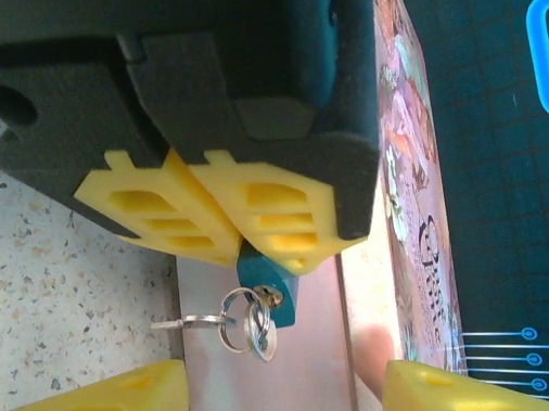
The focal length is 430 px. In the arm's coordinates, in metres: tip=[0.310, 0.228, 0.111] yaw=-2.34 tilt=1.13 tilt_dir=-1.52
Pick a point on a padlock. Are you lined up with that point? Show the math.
Padlock: pixel (262, 275)
Going straight down, the gripper lands at: (52, 365)
Error right in the picture ~ 0.000 m
Error up in the picture ~ 0.023 m
Picture right, in the arm's axes = (cos(yaw), sin(yaw)) = (cos(-2.34), sin(-2.34)) = (-0.696, -0.718)
Picture up, in the arm's axes = (-sin(yaw), cos(yaw)) = (0.718, -0.696)
Move = error right * picture right + error up * picture up = 0.000 * (-0.696, -0.718) + 0.023 * (0.718, -0.696) = (0.017, -0.016) m
Goal = tip + move = (0.310, 0.228) + (0.017, -0.016) = (0.327, 0.212) m
Length of the move = sqrt(0.017**2 + (-0.016)**2) = 0.023 m
Lined up (within 0.02 m)? 0.023 >= 0.02, so no
